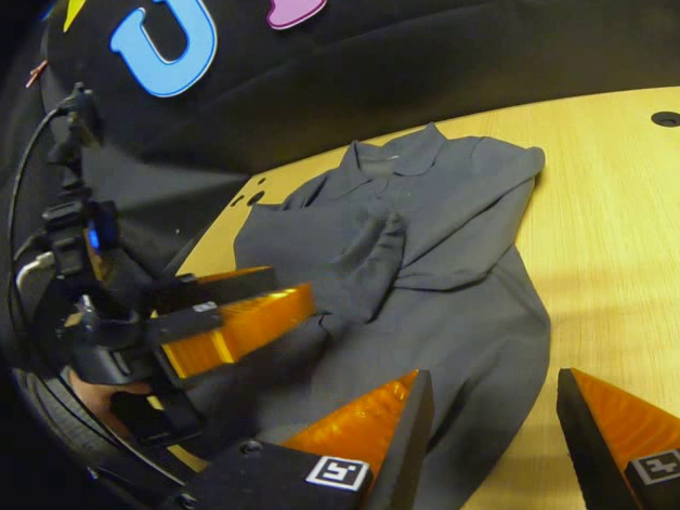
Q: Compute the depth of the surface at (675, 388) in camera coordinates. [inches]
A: 5.4
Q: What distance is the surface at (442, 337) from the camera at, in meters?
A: 0.295
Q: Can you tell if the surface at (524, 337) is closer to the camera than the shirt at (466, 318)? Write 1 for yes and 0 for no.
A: 1
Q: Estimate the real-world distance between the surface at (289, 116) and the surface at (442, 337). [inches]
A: 24.1
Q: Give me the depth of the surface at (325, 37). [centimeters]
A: 49.0
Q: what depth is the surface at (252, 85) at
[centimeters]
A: 62.8
